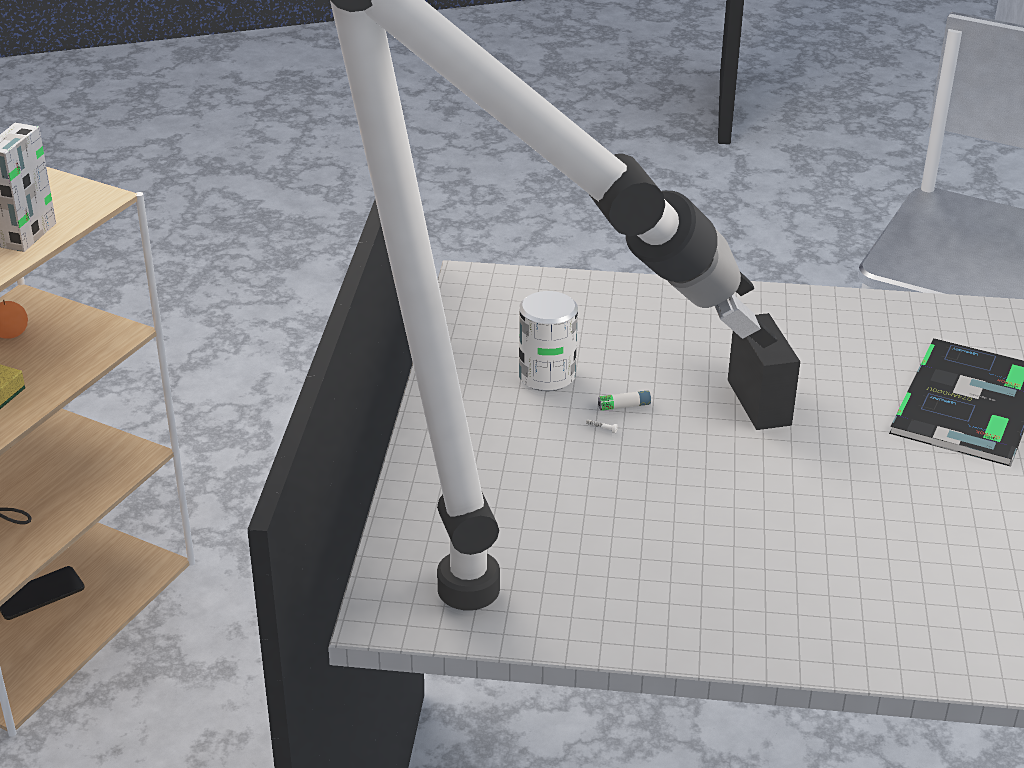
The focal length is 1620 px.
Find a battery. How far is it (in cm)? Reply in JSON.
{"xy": [624, 400], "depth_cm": 203.5}
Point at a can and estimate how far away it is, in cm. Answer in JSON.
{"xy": [547, 340], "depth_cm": 202.5}
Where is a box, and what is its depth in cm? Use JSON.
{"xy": [765, 377], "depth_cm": 196.4}
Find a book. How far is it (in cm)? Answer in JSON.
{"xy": [965, 403], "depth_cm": 204.0}
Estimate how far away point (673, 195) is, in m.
1.472
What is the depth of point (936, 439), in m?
1.983
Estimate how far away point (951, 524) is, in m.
1.866
